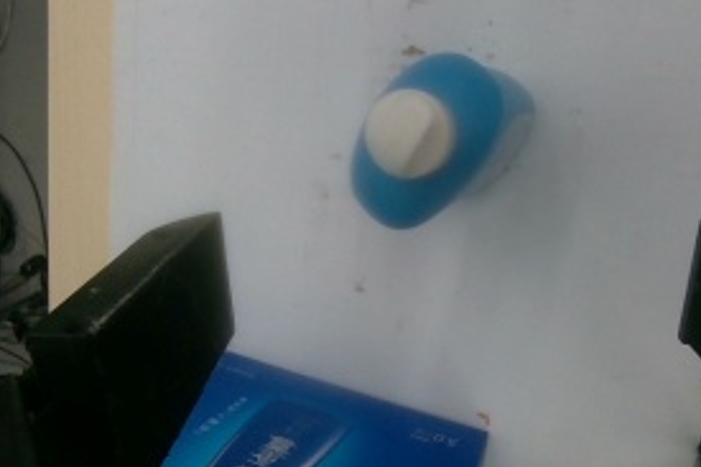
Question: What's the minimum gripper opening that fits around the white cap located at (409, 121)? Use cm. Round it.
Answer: 3

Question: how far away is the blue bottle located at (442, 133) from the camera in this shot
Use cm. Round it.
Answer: 20

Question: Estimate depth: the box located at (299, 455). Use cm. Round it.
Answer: 36

